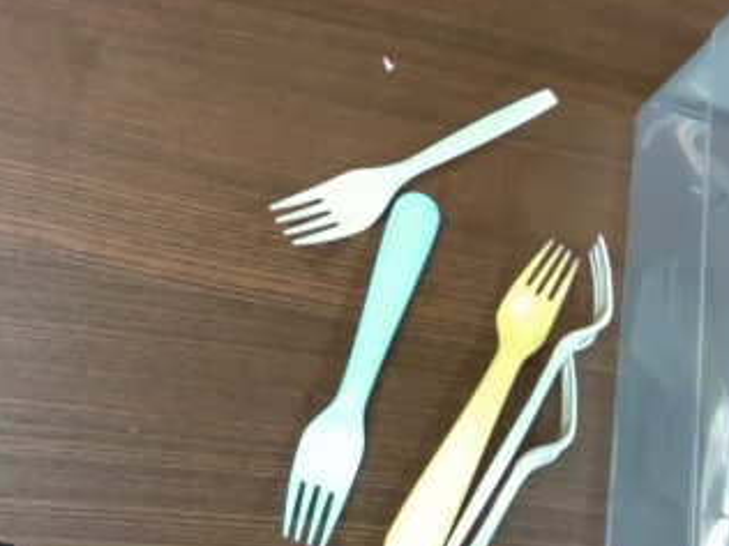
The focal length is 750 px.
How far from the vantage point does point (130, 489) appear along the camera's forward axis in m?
0.277

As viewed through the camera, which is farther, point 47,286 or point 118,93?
point 118,93

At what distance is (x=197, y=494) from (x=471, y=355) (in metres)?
0.128

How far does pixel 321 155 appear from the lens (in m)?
0.338

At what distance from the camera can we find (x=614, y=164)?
1.231 ft

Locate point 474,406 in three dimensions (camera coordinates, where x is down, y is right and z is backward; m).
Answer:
(0.056, 0.046, -0.312)

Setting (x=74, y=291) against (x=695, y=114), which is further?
(x=695, y=114)

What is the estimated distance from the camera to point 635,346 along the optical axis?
345 mm

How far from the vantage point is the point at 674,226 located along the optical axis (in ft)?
1.187

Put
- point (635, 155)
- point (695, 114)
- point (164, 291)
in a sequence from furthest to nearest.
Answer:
point (635, 155), point (695, 114), point (164, 291)

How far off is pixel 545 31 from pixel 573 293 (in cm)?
14.1

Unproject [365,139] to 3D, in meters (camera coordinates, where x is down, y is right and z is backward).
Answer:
(-0.061, 0.001, -0.346)

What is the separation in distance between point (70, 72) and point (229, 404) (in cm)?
15.6

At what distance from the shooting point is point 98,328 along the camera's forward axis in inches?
11.52

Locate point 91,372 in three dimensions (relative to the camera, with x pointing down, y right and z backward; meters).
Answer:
(0.038, -0.104, -0.287)

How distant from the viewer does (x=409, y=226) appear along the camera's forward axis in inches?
13.01

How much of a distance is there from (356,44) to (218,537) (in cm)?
22.9

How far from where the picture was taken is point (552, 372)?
0.327 metres

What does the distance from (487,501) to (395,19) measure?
0.230 m

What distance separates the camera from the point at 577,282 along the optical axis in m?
0.349

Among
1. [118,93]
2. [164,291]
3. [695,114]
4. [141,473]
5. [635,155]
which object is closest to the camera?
[141,473]

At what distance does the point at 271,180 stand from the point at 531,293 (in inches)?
4.97

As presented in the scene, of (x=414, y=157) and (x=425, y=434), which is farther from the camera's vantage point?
(x=414, y=157)
